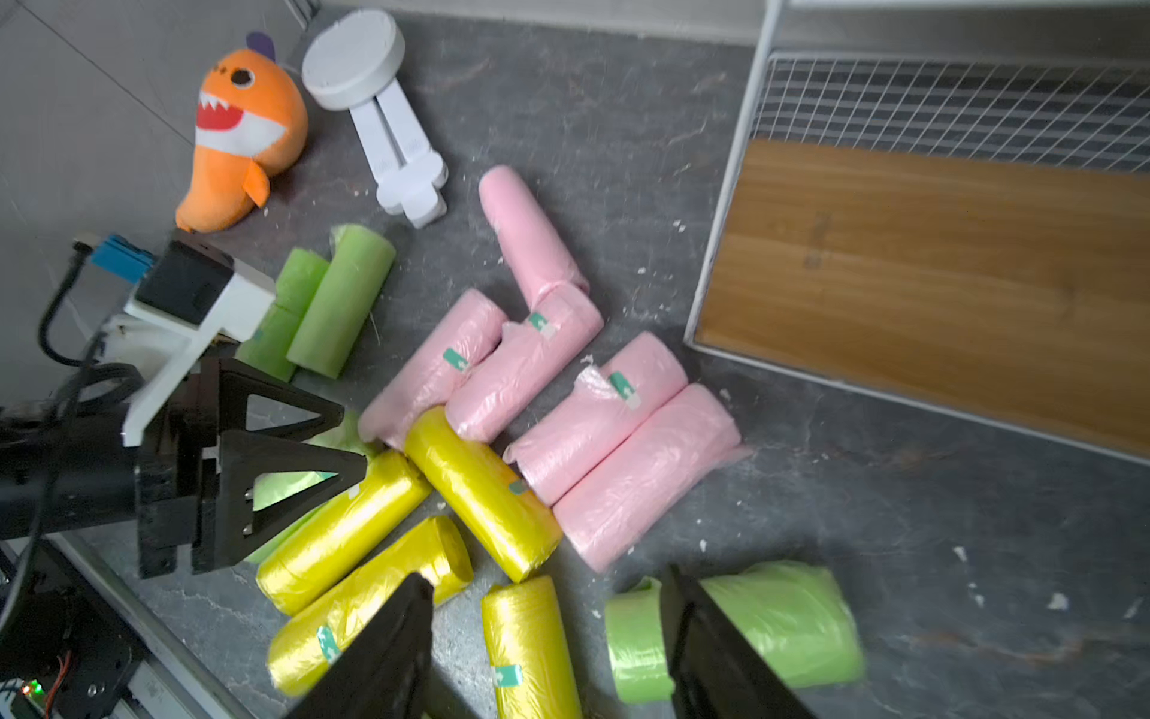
Hey, how wide's the pink roll at (617, 395), in mm? A rough figure will do. Reply in plain English.
Answer: Probably around 48 mm.
Estimate the physical length of the yellow roll at (501, 510) from the picture. Report lengths in mm. A rough figure will do. Reply in plain English.
Answer: Somewhere around 130 mm.
From end to end, how long is the pink roll at (617, 395), in mm? A rough figure will do. Reply in plain English.
Answer: It's about 129 mm long.
Which is the more distant of the green roll at (365, 253) and the yellow roll at (501, 510)? Reply in plain English.
Answer: The green roll, I'd say.
Distance of the pink roll at (617, 395) from the lens, in mm? A rough figure will do. Reply in plain English.
Answer: I'd estimate 275 mm.
